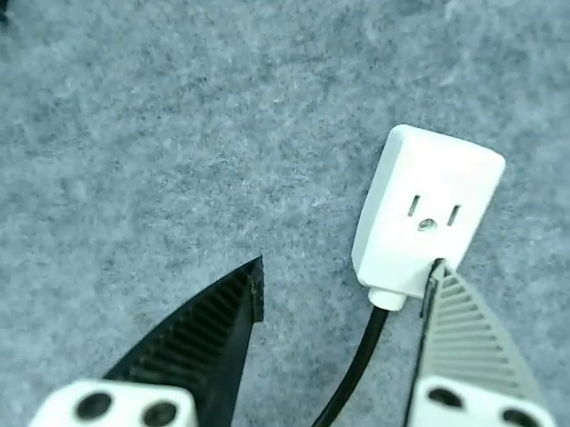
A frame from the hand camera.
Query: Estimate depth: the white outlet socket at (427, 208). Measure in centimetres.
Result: 11.8 centimetres.
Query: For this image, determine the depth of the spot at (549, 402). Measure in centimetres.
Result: 15.8 centimetres.
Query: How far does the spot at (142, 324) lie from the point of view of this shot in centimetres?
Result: 14.9 centimetres.
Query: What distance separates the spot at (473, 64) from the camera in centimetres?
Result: 11.9 centimetres.
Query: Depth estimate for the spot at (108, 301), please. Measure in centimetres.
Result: 14.5 centimetres.
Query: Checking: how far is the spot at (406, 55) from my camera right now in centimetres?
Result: 11.9 centimetres.
